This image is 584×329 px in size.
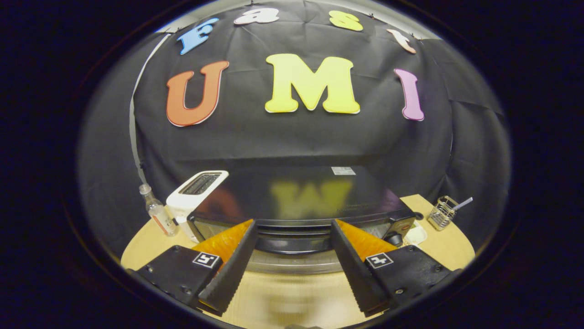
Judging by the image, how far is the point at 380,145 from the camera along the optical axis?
1.698ft

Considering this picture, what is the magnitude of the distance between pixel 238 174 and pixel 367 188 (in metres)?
0.266

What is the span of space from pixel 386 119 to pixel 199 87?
774mm

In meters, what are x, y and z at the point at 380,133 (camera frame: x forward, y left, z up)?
(0.504, -0.336, 0.152)

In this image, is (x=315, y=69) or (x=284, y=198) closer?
(x=284, y=198)

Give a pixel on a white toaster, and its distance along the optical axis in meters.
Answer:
(193,193), 0.276 meters

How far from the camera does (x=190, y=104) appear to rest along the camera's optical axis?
0.419 metres

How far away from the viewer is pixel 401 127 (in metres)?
0.495

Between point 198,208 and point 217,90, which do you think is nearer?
point 198,208

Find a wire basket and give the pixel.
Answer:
(441, 213)

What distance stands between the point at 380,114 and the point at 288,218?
0.564 meters

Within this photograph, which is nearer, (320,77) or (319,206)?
(319,206)

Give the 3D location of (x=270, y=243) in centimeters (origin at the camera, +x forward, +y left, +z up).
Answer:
(14.6, 2.9, -10.2)

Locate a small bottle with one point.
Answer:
[157,211]

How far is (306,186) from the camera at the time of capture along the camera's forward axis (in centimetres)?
25.3

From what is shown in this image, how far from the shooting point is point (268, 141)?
19.27 inches

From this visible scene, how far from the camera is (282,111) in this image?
0.468 meters

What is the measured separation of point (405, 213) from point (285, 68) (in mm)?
595

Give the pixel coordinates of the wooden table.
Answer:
(449, 249)

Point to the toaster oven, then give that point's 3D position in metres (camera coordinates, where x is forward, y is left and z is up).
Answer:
[296, 200], at (0.206, -0.001, -0.056)

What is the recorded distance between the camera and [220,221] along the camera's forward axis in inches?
5.94

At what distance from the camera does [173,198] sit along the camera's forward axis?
0.768 feet
